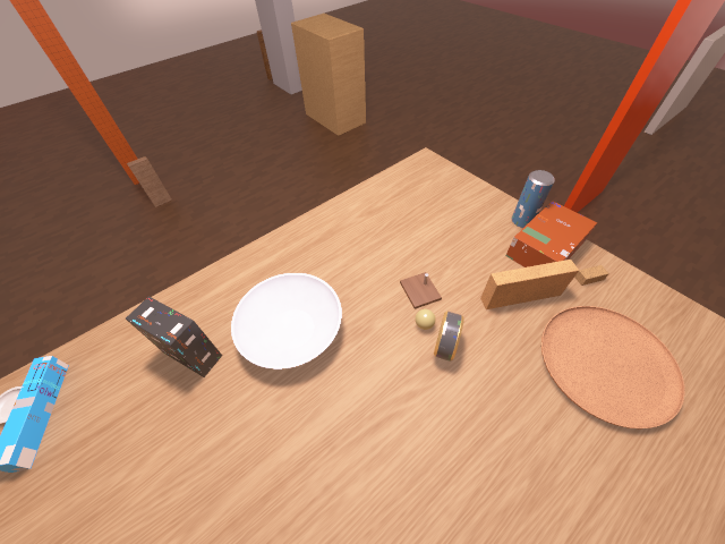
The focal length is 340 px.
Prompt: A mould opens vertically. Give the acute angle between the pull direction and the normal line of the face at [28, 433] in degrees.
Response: 90

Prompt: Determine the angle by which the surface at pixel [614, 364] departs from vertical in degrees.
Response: 90

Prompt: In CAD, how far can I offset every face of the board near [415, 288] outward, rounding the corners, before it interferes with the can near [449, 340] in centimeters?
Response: 6.0

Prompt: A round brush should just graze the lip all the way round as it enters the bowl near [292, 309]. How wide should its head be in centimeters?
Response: 19.6

